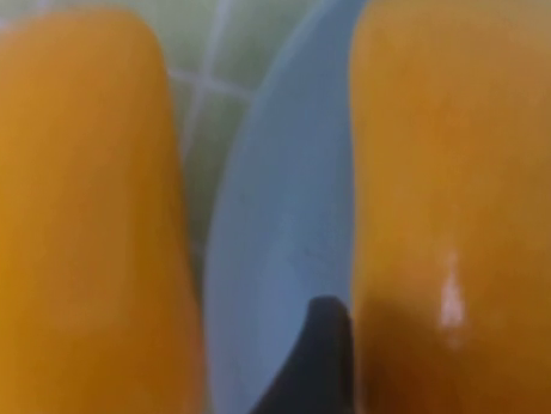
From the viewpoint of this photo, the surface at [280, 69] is 16.9 cm away.
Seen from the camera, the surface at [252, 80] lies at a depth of 17.6 cm.
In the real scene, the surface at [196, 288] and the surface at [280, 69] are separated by 5.5 cm, point to point.
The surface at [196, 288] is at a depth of 17.4 cm.
